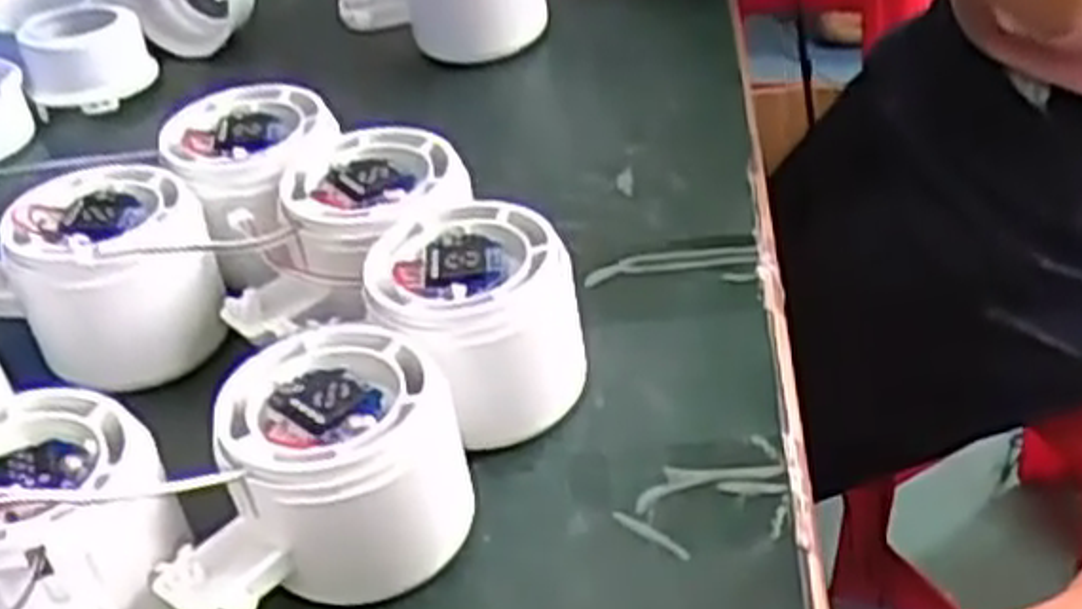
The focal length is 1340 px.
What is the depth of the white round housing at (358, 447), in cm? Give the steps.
Endpoints: (346, 322), (346, 608)
Actual size ≈ 7.4 cm
Size in the image = 608 - 322 = 286 px
Distance from the camera = focal length × actual size / size in the image = 1340 × 7.4 / 286 = 34.7 cm
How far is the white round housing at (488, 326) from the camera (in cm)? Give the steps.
Endpoints: (474, 200), (474, 451)
Actual size ≈ 7.2 cm
Size in the image = 451 - 200 = 251 px
Distance from the camera = focal length × actual size / size in the image = 1340 × 7.2 / 251 = 38.4 cm
